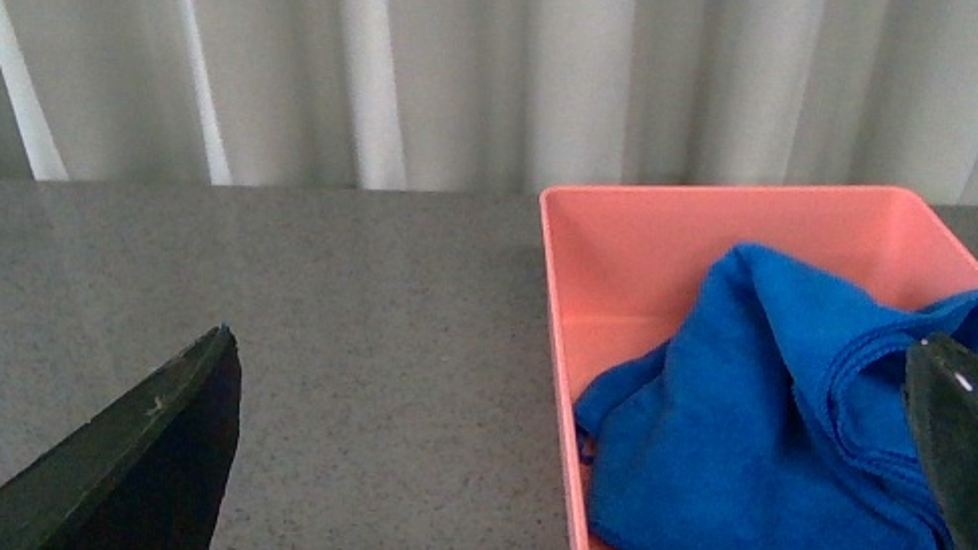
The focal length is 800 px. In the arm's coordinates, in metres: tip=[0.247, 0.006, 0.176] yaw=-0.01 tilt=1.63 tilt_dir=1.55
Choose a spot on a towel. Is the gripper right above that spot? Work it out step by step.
Towel: pixel (775, 446)
Going straight down, the gripper lands: below the picture
Error right in the picture ≈ 0.132 m
Error up in the picture ≈ 0.224 m
Picture right, in the arm's axes = (cos(yaw), sin(yaw)) = (cos(-0.01), sin(-0.01)) = (1.000, -0.010)
Picture up, in the arm's axes = (-sin(yaw), cos(yaw)) = (0.010, 1.000)
Move = error right * picture right + error up * picture up = 0.132 * (1.000, -0.010) + 0.224 * (0.010, 1.000) = (0.134, 0.223) m
Goal = tip + move = (0.247, 0.006) + (0.134, 0.223) = (0.381, 0.229) m
Length of the move = sqrt(0.134^2 + 0.223^2) = 0.260 m
Lined up (within 0.02 m)? 0.260 >= 0.02, so no
